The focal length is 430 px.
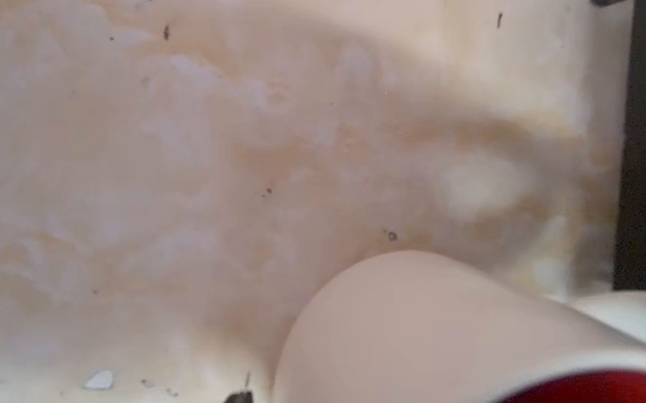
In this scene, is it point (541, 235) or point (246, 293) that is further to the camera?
point (541, 235)

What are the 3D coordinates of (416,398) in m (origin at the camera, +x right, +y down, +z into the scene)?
(0.015, 0.030, 0.072)

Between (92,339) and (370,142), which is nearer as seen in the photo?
(92,339)

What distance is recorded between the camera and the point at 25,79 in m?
0.126

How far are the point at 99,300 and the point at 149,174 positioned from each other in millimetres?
37

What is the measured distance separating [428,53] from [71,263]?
138 mm

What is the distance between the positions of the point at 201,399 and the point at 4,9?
12.6 cm

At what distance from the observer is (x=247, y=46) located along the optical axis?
0.143 meters

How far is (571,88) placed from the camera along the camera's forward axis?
6.94 inches

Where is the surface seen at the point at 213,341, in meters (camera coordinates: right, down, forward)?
(-0.034, 0.040, 0.136)

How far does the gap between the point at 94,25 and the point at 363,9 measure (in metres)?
0.091

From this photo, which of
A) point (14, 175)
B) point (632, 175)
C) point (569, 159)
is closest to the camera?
point (14, 175)

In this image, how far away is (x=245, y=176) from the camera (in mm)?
141

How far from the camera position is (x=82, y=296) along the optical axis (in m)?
0.127

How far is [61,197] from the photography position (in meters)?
0.127

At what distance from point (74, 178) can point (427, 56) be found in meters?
0.127

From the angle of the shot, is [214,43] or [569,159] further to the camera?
[569,159]

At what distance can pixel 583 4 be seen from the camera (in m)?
0.181

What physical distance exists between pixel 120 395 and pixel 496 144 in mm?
151

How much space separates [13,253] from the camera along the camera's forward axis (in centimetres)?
12.3

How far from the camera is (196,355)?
0.440 feet

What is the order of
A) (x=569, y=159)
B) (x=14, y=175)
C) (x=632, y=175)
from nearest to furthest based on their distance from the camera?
(x=14, y=175), (x=632, y=175), (x=569, y=159)

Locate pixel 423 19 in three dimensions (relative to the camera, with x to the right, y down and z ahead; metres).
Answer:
(0.038, -0.066, 0.161)
